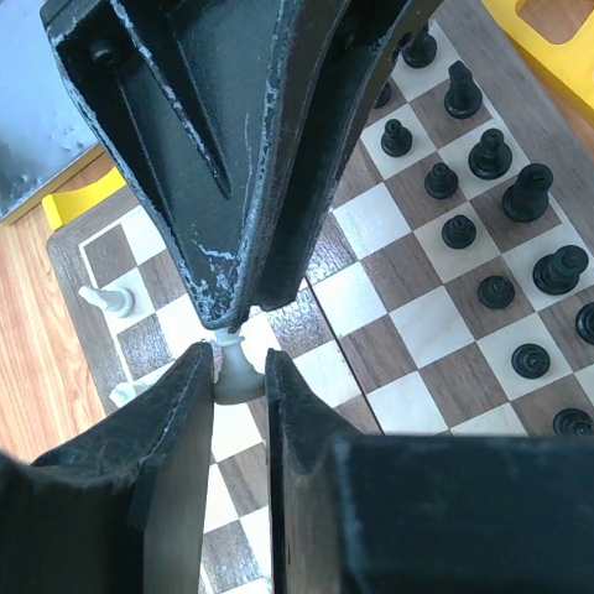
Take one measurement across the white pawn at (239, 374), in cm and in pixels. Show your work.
True size ≈ 1.8 cm
Opposite edges: (239, 335), (239, 402)
Size in pixels = 402 - 335 = 67 px
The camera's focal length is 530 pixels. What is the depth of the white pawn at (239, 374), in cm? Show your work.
Distance = focal length · true size / size in pixels = 530 · 1.8 / 67 = 14.2 cm
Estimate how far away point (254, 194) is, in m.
0.122
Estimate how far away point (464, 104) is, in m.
0.255
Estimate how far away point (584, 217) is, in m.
0.240
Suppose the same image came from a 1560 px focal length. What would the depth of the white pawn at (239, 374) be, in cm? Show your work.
Distance = focal length · true size / size in pixels = 1560 · 1.8 / 67 = 41.9 cm
